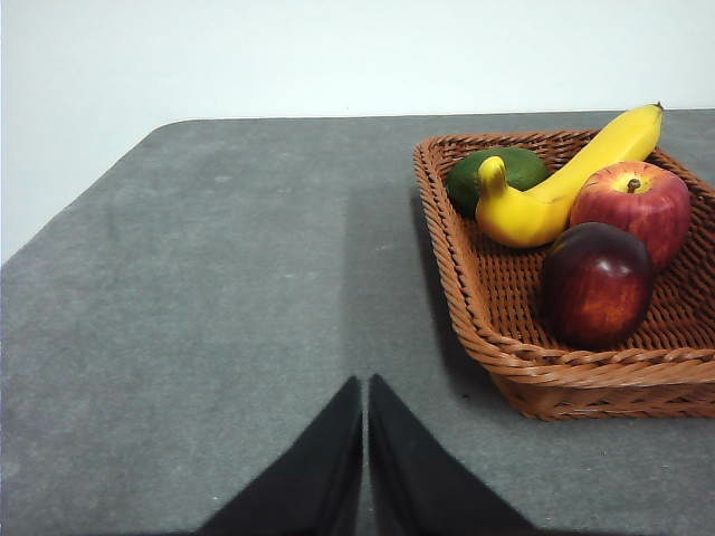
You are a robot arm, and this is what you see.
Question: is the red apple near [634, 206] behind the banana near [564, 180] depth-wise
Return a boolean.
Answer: False

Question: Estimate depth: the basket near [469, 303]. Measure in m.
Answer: ~0.241 m.

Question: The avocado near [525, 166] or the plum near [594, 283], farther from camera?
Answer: The avocado.

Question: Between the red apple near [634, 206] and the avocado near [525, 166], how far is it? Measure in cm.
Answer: ~10.6 cm.

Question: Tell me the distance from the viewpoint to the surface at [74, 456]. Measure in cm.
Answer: ~24.7 cm.

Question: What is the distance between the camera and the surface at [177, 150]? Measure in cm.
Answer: ~61.1 cm.

